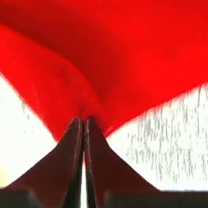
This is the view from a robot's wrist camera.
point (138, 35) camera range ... 16.9 centimetres.
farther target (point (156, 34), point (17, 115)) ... Point (17, 115).
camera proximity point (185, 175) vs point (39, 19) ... Point (39, 19).
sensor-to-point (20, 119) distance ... 21.4 centimetres.
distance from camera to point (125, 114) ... 19.4 centimetres.
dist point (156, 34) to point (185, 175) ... 9.4 centimetres.
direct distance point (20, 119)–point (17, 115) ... 0.3 centimetres.
